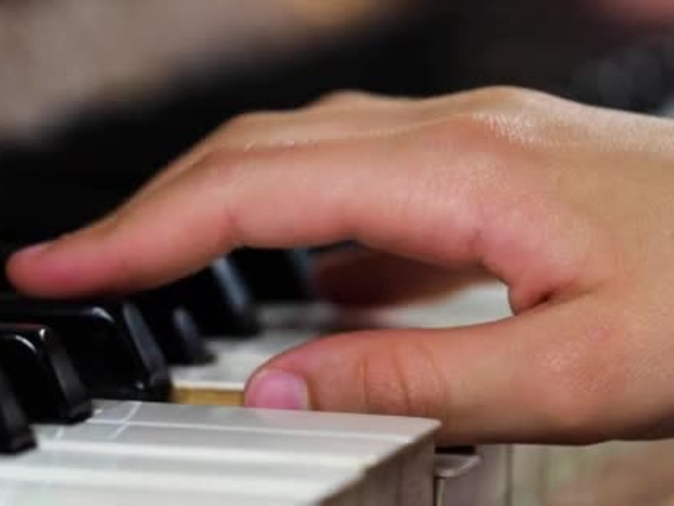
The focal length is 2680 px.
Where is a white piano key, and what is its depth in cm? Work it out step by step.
Position in the image: (217, 443)
Endpoints: (37, 430), (391, 453)
Size in pixels = sqrt((391 - 37)**2 + (453 - 430)**2) = 355 px
Real size ~ 4.9 cm
Distance = focal length * real size / size in pixels = 2680 * 4.9 / 355 = 37.0 cm
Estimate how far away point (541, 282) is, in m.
0.415
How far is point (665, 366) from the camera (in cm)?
40.8
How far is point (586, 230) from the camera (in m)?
0.414
